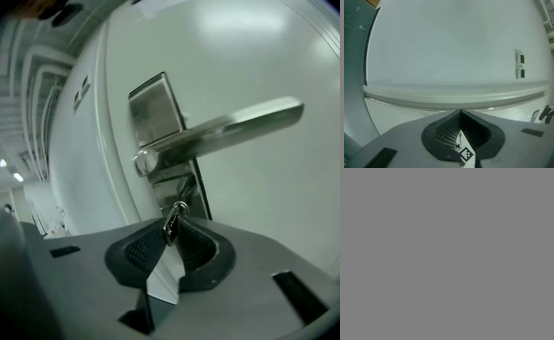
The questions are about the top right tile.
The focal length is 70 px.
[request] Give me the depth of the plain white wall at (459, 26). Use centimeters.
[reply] About 32.9 cm
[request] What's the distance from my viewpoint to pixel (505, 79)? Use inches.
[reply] About 14.0 in
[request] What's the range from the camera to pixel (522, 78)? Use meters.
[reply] About 0.339 m
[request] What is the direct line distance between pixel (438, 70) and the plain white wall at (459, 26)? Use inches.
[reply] About 11.8 in
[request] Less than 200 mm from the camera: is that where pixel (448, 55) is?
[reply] Nope
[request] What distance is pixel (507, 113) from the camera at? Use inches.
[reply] About 14.6 in
